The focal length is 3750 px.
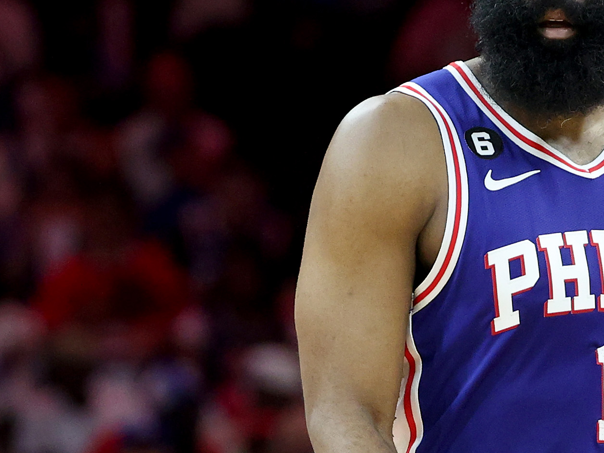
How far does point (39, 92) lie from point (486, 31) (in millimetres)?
13951

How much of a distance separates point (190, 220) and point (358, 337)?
1378 cm

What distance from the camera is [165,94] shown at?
2005 centimetres

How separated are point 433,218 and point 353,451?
46cm

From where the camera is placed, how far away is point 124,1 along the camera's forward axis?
69.0 feet

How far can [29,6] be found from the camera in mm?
20973

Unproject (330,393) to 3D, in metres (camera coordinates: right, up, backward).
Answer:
(0.04, -0.25, -5.61)

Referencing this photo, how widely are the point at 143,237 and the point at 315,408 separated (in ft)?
44.4

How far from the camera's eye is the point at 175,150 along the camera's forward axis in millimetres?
19939

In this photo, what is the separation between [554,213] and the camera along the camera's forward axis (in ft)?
19.2

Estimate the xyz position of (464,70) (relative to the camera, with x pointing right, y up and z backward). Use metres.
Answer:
(0.27, 0.26, -6.21)

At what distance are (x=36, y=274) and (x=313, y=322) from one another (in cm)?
1321

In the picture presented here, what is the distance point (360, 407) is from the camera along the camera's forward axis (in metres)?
5.59

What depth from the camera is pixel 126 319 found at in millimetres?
17941

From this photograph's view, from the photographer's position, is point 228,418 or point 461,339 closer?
point 461,339

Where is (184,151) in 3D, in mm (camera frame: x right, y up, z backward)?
(-626, 401, -19939)

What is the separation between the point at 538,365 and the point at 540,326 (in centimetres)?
6

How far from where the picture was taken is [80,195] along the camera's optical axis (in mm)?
19353

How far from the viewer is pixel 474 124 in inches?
235

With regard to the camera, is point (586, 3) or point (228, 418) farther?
point (228, 418)
